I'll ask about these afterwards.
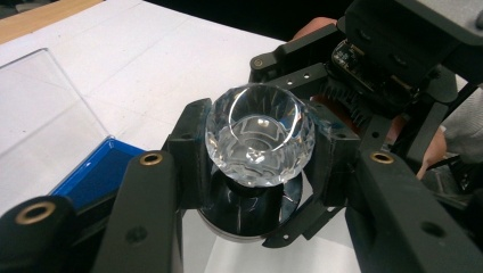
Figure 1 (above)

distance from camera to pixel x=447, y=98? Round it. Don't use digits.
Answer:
five inches
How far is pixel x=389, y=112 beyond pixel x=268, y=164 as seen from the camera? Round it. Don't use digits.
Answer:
two inches
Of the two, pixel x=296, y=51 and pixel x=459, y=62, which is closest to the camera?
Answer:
pixel x=459, y=62
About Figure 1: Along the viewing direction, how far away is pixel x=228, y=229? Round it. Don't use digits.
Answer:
four inches
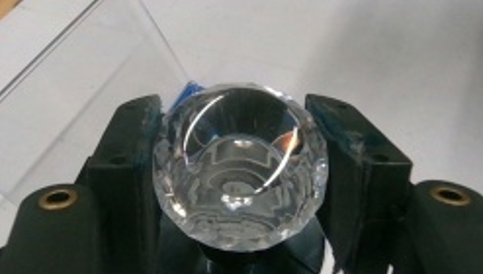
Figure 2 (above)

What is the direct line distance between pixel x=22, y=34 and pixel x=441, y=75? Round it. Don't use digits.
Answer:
fourteen inches
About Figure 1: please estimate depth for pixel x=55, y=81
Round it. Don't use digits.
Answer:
eleven inches
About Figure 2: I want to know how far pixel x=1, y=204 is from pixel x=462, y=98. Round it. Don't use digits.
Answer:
twelve inches
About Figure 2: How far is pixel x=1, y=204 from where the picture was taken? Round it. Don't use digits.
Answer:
ten inches
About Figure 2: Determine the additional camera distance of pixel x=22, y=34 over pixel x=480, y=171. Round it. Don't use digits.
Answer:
five inches
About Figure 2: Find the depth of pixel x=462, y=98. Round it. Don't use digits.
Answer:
twelve inches
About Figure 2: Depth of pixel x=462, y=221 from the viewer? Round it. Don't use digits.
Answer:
three inches
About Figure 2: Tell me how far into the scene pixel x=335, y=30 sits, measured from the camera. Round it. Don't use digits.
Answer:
fourteen inches
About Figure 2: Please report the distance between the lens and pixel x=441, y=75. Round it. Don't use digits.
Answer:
twelve inches
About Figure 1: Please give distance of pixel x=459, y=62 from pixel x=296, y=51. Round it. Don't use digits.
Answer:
three inches
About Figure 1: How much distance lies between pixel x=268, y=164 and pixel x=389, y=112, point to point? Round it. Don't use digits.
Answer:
three inches
